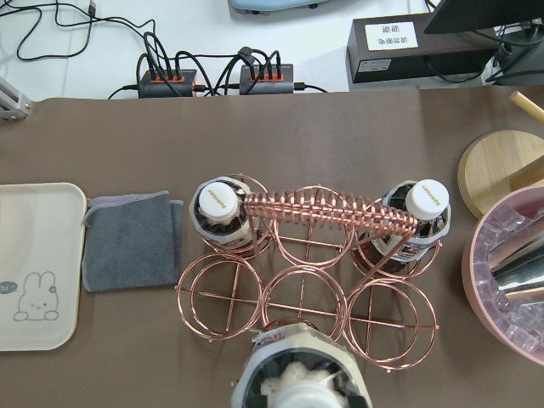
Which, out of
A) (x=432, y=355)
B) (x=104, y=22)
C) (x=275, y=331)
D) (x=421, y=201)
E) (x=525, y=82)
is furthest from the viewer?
(x=104, y=22)

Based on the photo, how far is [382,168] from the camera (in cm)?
54.5

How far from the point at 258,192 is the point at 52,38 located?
54.1 cm

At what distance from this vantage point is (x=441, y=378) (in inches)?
18.60

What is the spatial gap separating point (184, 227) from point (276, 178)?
0.143 m

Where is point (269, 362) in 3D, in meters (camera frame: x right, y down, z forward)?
(-0.002, 0.085, 0.209)

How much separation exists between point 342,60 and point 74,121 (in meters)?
0.457

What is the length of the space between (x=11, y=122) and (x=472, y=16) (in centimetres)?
67.2

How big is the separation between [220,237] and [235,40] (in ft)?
1.652

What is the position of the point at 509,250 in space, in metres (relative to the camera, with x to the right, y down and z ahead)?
(0.262, 0.053, 0.435)

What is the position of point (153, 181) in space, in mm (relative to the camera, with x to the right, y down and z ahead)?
(-168, -30, 552)

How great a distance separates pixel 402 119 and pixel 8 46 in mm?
738

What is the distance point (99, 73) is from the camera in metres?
0.721

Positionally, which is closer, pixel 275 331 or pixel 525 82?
pixel 275 331

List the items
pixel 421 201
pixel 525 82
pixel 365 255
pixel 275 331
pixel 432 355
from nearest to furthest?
pixel 275 331 < pixel 421 201 < pixel 365 255 < pixel 432 355 < pixel 525 82

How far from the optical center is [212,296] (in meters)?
0.504

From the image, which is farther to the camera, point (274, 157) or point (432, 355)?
point (274, 157)

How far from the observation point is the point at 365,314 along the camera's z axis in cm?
49.6

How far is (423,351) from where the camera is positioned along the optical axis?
48.2 cm

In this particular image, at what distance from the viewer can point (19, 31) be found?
2.475 ft

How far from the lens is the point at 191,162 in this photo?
55.7 cm

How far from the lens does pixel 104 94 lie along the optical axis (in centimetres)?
70.8

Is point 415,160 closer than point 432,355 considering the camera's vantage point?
No
